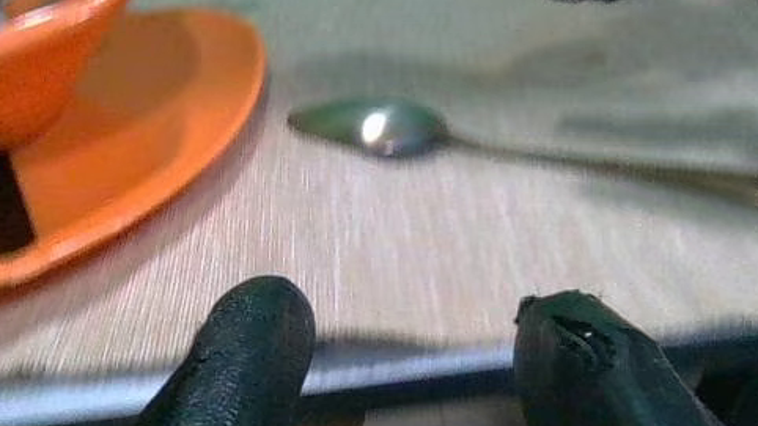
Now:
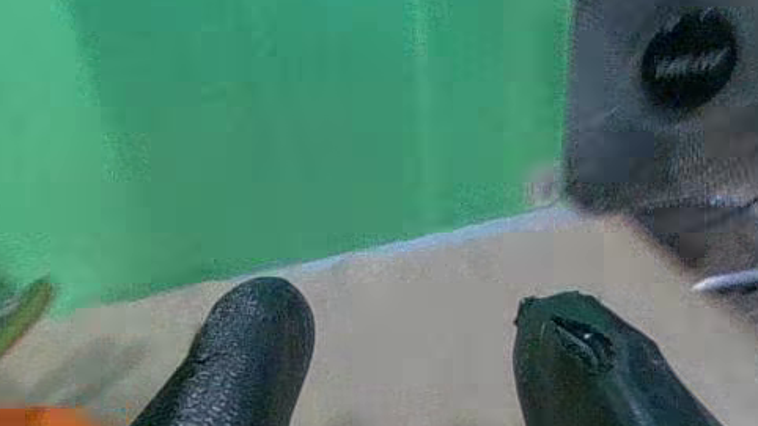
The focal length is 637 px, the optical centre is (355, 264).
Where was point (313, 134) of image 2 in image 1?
out of view
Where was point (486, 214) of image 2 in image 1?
out of view
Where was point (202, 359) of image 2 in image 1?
on the gripper
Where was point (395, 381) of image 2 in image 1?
[490, 13]
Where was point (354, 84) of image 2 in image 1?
out of view
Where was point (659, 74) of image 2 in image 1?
out of view
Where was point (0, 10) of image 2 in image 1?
out of view
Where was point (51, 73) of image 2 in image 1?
out of view
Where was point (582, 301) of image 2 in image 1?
on the gripper
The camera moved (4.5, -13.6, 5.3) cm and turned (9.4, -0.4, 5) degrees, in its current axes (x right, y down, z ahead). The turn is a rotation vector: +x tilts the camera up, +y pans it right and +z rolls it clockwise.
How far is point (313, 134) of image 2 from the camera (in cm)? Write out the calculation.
Same point in image 1: out of view, so can't triangulate
Depth ≈ 34.7 cm
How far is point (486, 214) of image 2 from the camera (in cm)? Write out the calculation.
Same point in image 1: out of view, so can't triangulate
Depth ≈ 38.9 cm
